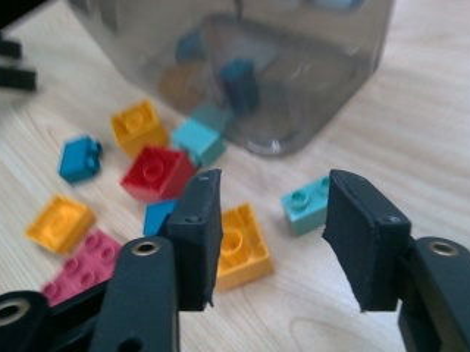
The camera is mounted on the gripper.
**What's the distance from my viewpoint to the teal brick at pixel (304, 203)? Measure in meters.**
about 0.152 meters

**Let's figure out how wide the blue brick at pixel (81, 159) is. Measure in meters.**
about 0.028 meters

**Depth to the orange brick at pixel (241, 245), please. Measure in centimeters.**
about 14.9 centimeters

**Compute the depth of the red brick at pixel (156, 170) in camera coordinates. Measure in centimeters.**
about 19.7 centimeters

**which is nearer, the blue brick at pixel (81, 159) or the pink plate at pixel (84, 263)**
the pink plate

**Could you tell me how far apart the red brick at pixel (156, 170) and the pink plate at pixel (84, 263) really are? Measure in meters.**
about 0.066 meters

